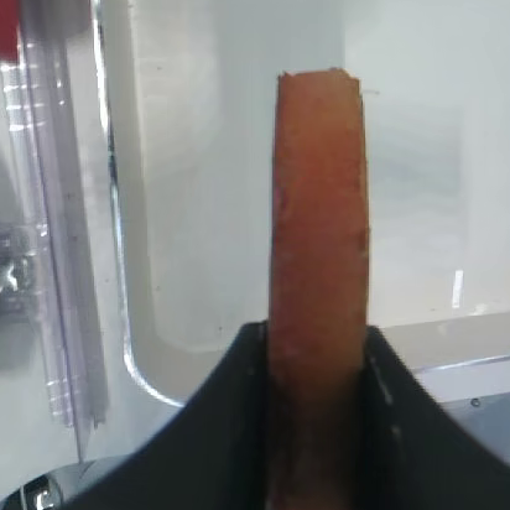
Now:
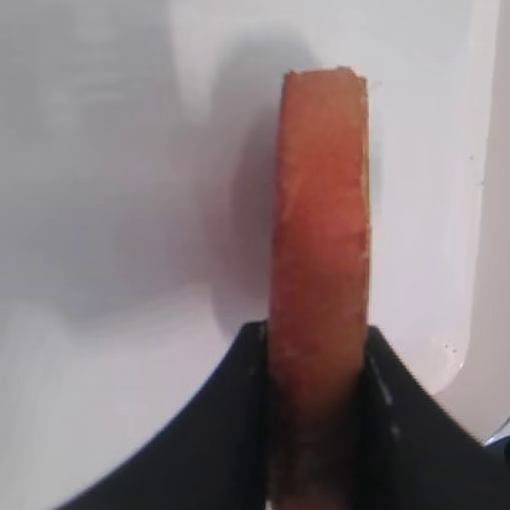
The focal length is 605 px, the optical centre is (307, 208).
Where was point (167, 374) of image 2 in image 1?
[400, 212]
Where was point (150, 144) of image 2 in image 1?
[414, 47]
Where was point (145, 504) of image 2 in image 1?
on the gripper
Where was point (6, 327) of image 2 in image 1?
hidden
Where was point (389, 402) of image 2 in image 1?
on the gripper
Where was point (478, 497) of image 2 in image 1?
on the gripper
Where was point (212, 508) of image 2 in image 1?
on the gripper
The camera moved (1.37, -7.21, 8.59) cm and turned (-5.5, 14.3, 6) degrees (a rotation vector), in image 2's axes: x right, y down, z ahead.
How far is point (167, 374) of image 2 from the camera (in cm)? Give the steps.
In image 1: (400, 212)
Lens distortion: small
Corrected for the turn = (400, 212) rotated by (5.5, -14.3, -6) degrees = (245, 152)
Shift in y = 152 - 374 = -222 px
Pixels from centre = 152 - 208 = -56 px
Depth = (focal length * move down - pixels from centre * move ahead) / shift = (605 * (-7.21) - (-56) * 8.59) / (-222) = (-4362.05 - (-481.04)) / (-222) = -3881.01 / (-222) = 17.5 cm
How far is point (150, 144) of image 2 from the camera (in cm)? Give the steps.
In image 1: (414, 47)
Lens distortion: small
Corrected for the turn = (414, 47) rotated by (5.5, -14.3, -6) degrees = (242, -18)
Shift in y = -18 - 144 = -162 px
Pixels from centre = -18 - 208 = -226 px
Depth = (focal length * move down - pixels from centre * move ahead) / shift = (605 * (-7.21) - (-226) * 8.59) / (-162) = (-4362.05 - (-1941.34)) / (-162) = -2420.71 / (-162) = 14.9 cm
